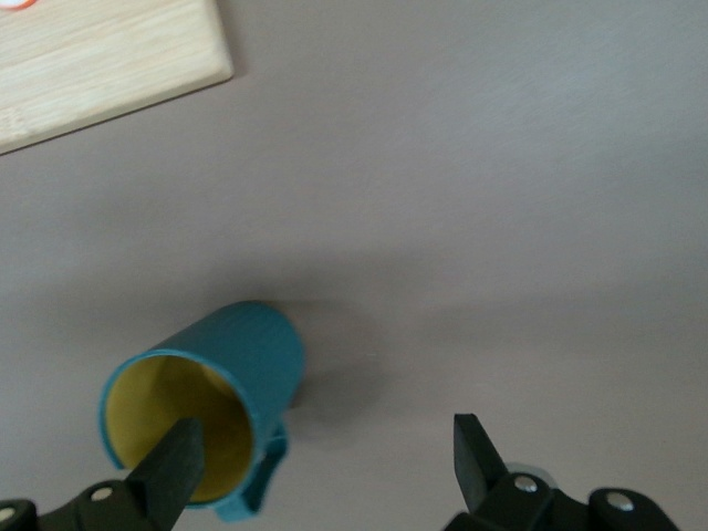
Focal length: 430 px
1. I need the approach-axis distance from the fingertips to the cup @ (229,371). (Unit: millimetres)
17 mm
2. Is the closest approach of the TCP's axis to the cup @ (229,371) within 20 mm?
no
